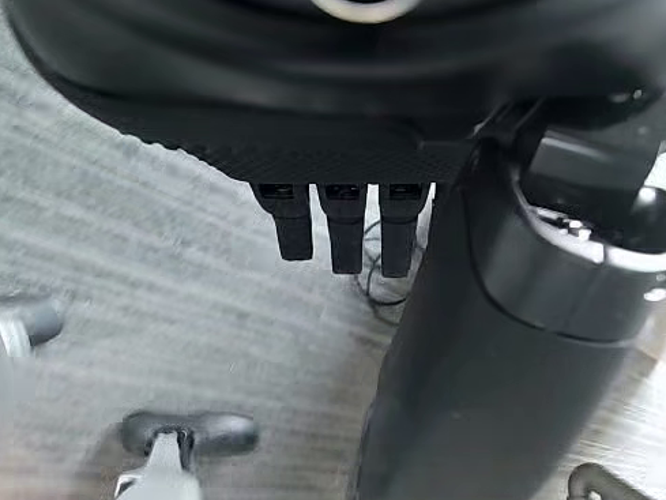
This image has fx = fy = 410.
distance from camera to the spot at pixel (266, 416) (m): 0.700
the spot at pixel (70, 397) depth (from camera) (m): 0.596
the spot at pixel (467, 194) distance to camera (m): 0.063
larger camera distance the spot at pixel (232, 322) or the spot at pixel (379, 53): spot at pixel (232, 322)
